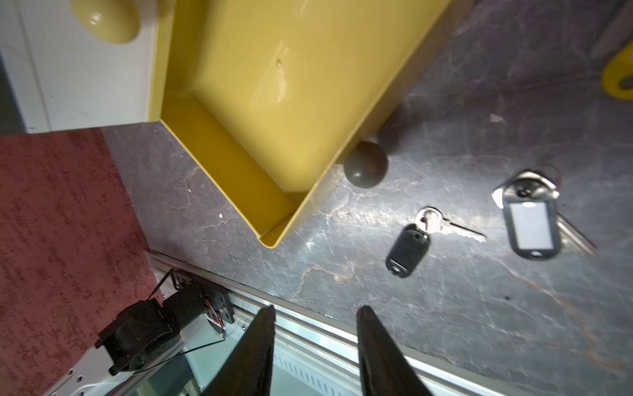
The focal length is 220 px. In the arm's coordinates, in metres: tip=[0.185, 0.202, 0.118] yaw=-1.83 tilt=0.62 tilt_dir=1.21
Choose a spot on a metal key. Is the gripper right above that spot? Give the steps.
Metal key: at (432, 223)
Where the gripper would land: (394, 215)
Gap right in the picture: about 0.026 m
Gap up in the picture: about 0.002 m
Picture right, in the arm's axes = (cos(yaw), sin(yaw)) = (cos(-1.83), sin(-1.83)) = (-0.256, -0.967)
Picture up, in the arm's axes = (-sin(yaw), cos(yaw)) = (0.967, -0.256)
Move = gap right * picture right + gap up * picture up = 0.026 * (-0.256, -0.967) + 0.002 * (0.967, -0.256) = (-0.005, -0.026) m
Target = tip + move = (0.185, 0.202) + (-0.005, -0.026) = (0.180, 0.176) m
Length of the move = sqrt((-0.005)^2 + (-0.026)^2) = 0.026 m
Lined up (within 0.02 m)? 0.026 >= 0.02, so no
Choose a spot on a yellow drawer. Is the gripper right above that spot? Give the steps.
Yellow drawer: at (282, 79)
Where the gripper would land: (394, 215)
Gap right in the picture: about -0.107 m
Gap up in the picture: about 0.093 m
Picture right, in the arm's axes = (cos(yaw), sin(yaw)) = (cos(-1.83), sin(-1.83)) = (-0.256, -0.967)
Picture up, in the arm's axes = (-sin(yaw), cos(yaw)) = (0.967, -0.256)
Move = gap right * picture right + gap up * picture up = -0.107 * (-0.256, -0.967) + 0.093 * (0.967, -0.256) = (0.117, 0.080) m
Target = tip + move = (0.185, 0.202) + (0.117, 0.080) = (0.302, 0.282) m
Length of the move = sqrt(0.117^2 + 0.080^2) = 0.142 m
Lined up (within 0.02 m)? 0.142 >= 0.02, so no
